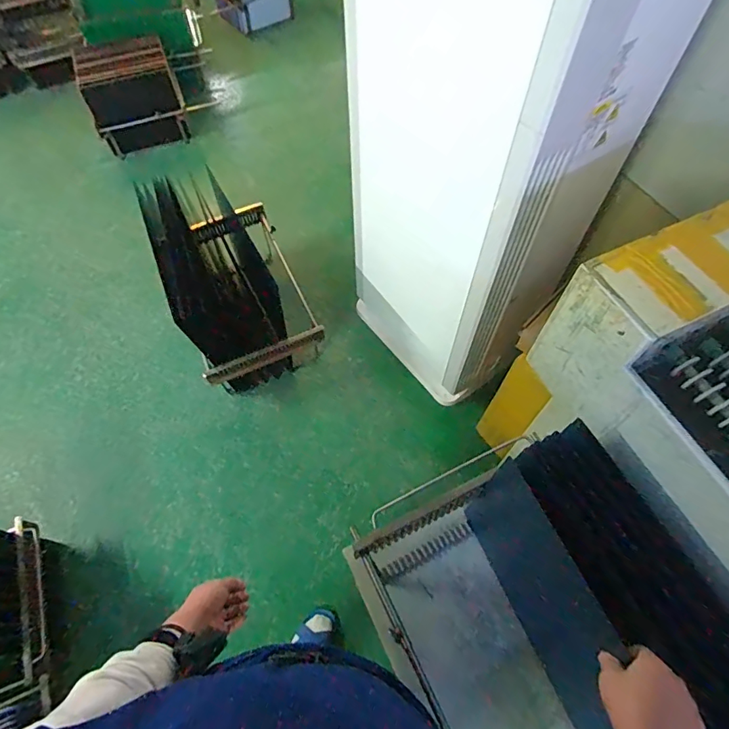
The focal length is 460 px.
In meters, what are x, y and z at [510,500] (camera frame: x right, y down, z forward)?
(0.317, 0.295, 1.008)

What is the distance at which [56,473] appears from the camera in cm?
167.8

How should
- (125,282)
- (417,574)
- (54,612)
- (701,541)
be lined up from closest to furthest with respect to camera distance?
(701,541) < (417,574) < (54,612) < (125,282)

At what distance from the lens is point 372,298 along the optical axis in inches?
74.75

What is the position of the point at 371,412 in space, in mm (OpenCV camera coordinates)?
(27, 185, 1799)

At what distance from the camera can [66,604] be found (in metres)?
1.42

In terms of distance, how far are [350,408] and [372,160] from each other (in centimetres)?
90.2

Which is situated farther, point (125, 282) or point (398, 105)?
point (125, 282)

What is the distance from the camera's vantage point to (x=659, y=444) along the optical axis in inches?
26.44

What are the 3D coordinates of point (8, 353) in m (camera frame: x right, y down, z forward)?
(-1.475, -0.048, 1.925)

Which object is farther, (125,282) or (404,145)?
(125,282)

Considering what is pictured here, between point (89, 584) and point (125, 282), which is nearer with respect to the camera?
point (89, 584)

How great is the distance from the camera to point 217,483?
5.297 ft

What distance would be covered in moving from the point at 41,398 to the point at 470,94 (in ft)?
6.13

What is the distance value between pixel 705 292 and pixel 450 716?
0.91 metres

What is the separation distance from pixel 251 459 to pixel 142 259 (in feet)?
3.64

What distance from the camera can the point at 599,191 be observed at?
1.15 meters

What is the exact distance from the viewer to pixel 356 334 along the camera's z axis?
6.450 feet

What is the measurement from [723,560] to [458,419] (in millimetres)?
1167

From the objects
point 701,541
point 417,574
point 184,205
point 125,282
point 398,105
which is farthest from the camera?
point 125,282

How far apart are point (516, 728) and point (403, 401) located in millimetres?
1085

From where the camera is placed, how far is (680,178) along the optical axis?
43.37 inches

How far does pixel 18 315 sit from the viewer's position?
2.04 m
